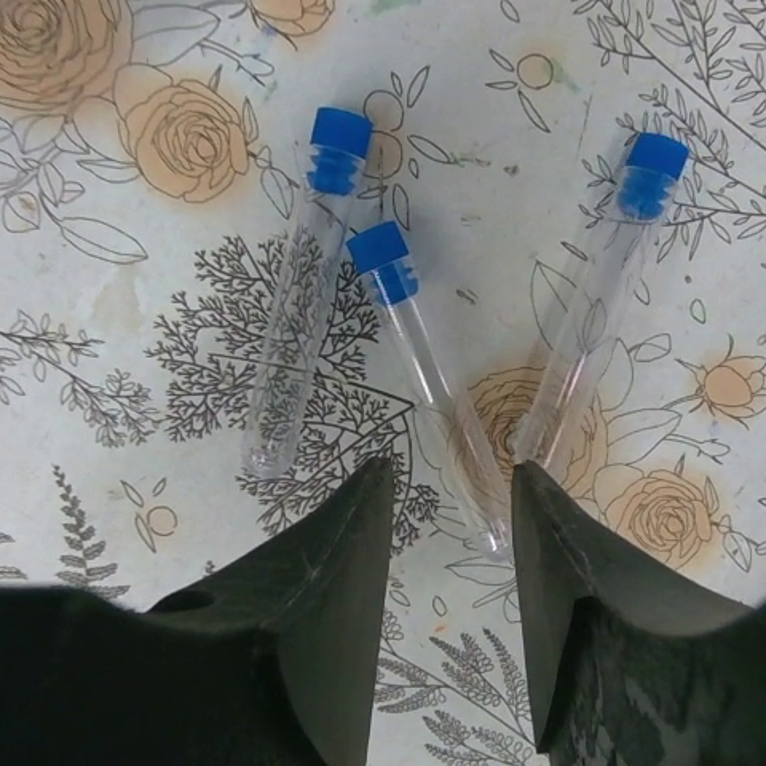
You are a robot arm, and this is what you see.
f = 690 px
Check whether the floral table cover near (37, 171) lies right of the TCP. No.
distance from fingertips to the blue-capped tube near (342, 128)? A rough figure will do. About 8 cm.
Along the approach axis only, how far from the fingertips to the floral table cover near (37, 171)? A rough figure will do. About 6 cm.
